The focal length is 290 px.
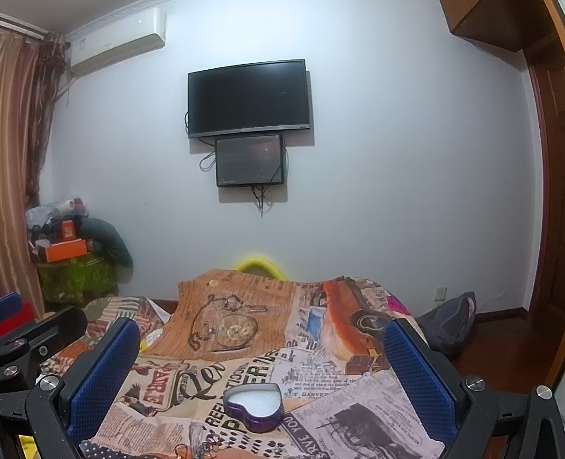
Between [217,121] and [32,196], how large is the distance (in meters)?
1.588

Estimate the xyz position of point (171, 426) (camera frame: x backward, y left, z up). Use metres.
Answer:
(-0.354, 0.169, -0.311)

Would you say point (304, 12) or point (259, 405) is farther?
point (304, 12)

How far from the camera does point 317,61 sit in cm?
155.7

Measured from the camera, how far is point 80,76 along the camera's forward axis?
5.534ft

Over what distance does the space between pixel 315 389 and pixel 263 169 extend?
51.58 inches

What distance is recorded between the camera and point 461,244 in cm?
164.2

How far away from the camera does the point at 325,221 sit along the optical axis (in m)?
1.700

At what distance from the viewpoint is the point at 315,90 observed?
158.7cm

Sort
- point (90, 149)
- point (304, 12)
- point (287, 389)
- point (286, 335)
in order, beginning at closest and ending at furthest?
point (287, 389)
point (286, 335)
point (304, 12)
point (90, 149)

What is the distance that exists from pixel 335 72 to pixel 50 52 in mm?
2229

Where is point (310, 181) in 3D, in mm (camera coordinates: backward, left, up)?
(-1672, -166, 278)

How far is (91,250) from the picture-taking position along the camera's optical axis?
155.6 centimetres

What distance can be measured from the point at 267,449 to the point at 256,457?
0.032 m

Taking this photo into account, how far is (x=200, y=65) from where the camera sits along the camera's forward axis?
1618mm

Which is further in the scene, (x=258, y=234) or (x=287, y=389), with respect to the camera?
(x=258, y=234)

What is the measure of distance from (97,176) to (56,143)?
1.952ft

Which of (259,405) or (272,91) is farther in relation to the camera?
(272,91)

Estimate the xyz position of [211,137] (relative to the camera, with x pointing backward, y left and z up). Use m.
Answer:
(-1.664, 0.423, 0.564)

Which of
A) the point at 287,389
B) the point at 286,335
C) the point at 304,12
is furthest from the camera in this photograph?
the point at 304,12

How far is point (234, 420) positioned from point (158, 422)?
0.423ft

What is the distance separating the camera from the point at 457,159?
1564 mm

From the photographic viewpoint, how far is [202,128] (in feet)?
5.277
